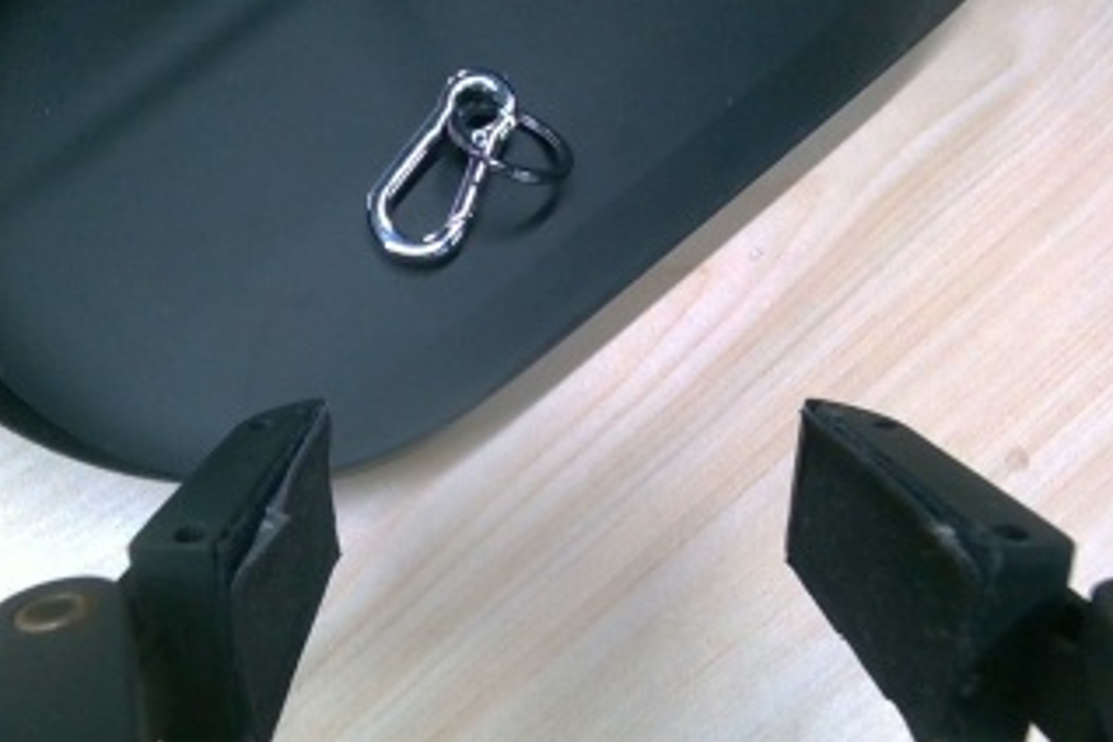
Q1. Measure the width of the silver carabiner clip from the image. No need to be exact.
A1. 19mm.

